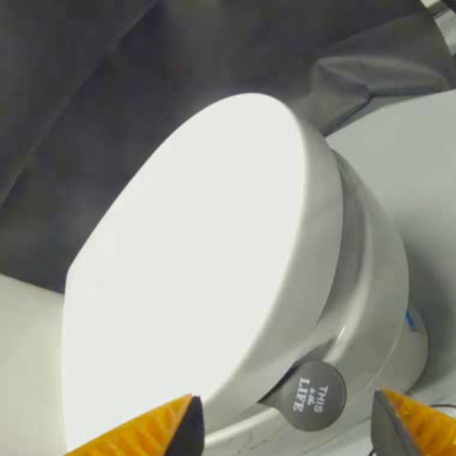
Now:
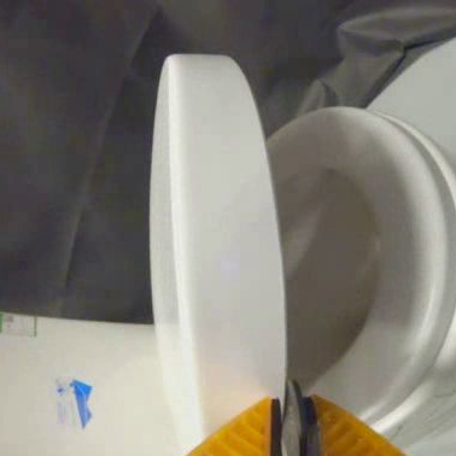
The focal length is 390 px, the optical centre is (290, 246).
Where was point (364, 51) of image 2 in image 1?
[332, 89]
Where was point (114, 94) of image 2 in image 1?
[90, 69]
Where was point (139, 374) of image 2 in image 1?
[38, 339]
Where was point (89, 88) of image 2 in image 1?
[71, 57]
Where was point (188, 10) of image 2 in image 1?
[189, 8]
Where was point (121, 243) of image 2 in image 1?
[46, 213]
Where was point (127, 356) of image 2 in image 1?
[31, 319]
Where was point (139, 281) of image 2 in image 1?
[57, 256]
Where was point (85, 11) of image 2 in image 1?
out of view
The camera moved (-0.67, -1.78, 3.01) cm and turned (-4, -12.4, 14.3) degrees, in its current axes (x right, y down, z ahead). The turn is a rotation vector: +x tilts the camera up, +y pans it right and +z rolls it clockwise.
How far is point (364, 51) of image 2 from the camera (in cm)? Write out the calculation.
In image 1: (332, 89)
Lens distortion: too large to triangulate
Depth by eye ~ 77.2 cm
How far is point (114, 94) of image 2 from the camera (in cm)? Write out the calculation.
In image 1: (90, 69)
Lens distortion: too large to triangulate
Depth by eye ~ 74.0 cm
